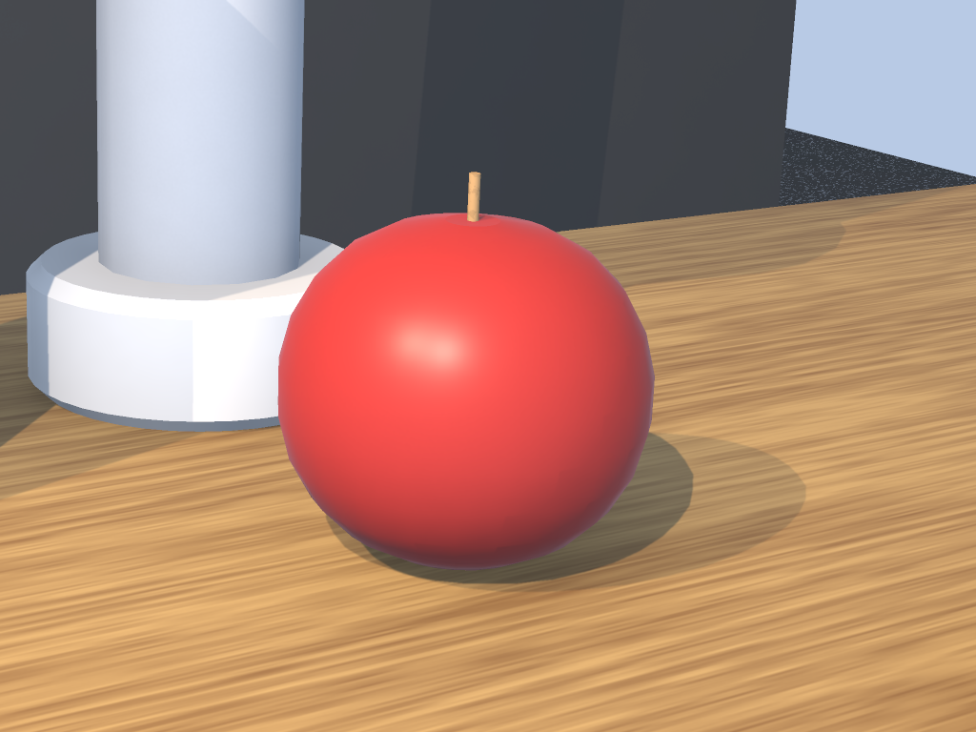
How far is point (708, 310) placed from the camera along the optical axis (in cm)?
68.0

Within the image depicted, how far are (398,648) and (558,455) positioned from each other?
50 millimetres

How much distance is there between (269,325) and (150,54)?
75 millimetres

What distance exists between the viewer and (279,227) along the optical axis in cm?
55.4

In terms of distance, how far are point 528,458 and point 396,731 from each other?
67 mm

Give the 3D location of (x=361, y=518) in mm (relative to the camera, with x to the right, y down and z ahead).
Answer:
(-26, 32, 437)

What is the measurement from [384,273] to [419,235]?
14 millimetres

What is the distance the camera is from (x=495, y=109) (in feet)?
3.121

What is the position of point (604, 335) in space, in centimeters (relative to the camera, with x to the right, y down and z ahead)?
(2.4, -0.6, 43.3)

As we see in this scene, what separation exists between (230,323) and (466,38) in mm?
428

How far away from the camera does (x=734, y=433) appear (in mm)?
560

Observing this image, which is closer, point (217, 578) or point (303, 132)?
point (217, 578)

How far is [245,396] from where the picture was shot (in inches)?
21.16

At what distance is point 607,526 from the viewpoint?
489mm

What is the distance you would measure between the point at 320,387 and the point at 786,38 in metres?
0.657

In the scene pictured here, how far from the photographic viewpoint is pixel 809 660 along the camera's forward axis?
1.385 feet

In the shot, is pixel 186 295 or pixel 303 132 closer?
pixel 186 295

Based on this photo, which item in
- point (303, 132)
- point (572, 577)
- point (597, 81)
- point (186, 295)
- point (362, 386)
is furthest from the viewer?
point (597, 81)

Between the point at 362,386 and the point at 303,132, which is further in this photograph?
the point at 303,132

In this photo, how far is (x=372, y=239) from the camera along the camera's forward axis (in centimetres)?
44.7

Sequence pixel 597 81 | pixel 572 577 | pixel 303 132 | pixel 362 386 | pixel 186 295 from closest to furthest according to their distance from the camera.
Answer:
pixel 362 386 < pixel 572 577 < pixel 186 295 < pixel 303 132 < pixel 597 81

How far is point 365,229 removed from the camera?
929mm

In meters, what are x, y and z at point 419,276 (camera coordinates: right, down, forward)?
(-0.014, -0.018, 0.428)
